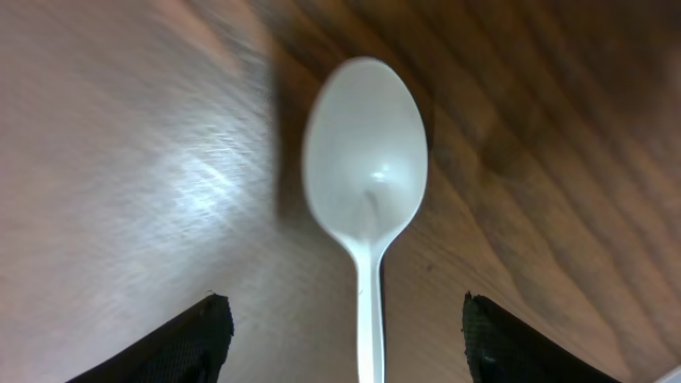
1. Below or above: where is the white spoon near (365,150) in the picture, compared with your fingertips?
Above.
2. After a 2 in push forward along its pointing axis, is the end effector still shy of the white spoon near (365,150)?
No.
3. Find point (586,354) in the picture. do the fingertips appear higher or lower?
Higher.
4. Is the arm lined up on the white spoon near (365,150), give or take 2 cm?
No.
